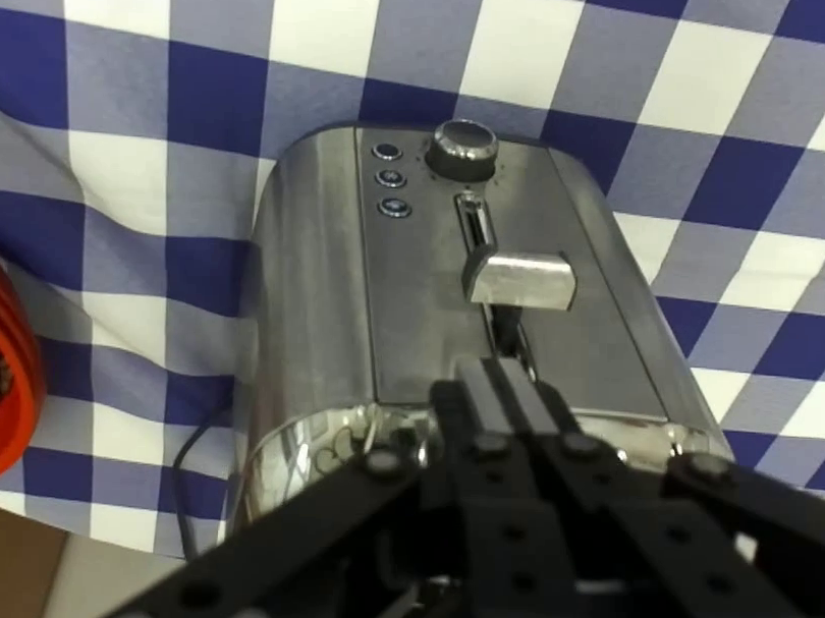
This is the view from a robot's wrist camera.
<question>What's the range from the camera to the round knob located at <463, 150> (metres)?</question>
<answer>~0.276 metres</answer>
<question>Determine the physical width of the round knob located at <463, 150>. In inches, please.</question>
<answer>~1.0 inches</answer>
